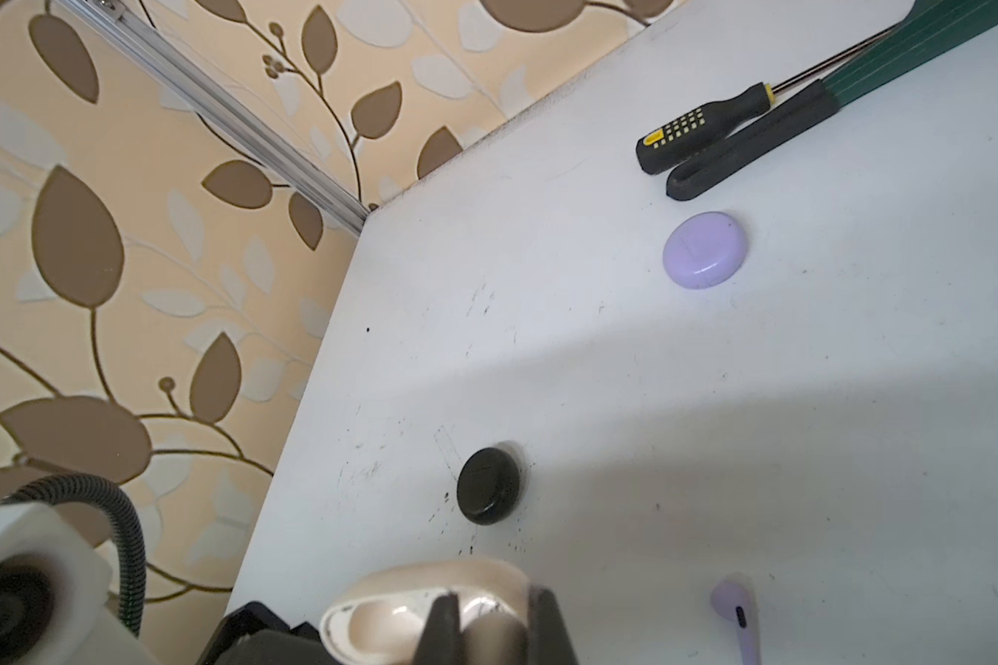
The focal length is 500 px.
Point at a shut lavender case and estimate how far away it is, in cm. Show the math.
Pixel: (705, 247)
Endpoints: (681, 223), (729, 278)
Size in pixels = √((729 − 681)² + (278 − 223)²) = 73 px
Actual size ≈ 4.5 cm
Depth = focal length × actual size / size in pixels = 500 × 4.5 / 73 = 30.8 cm
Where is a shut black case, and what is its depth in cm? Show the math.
Pixel: (489, 486)
Endpoints: (457, 486), (522, 486)
Size in pixels = 522 − 457 = 65 px
Actual size ≈ 4.7 cm
Depth = focal length × actual size / size in pixels = 500 × 4.7 / 65 = 36.2 cm
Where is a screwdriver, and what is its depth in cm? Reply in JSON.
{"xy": [701, 120], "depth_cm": 35.2}
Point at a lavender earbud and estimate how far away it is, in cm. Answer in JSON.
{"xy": [744, 618], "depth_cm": 21.3}
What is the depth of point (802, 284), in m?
0.28
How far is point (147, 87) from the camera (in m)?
0.65
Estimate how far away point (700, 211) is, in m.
0.35
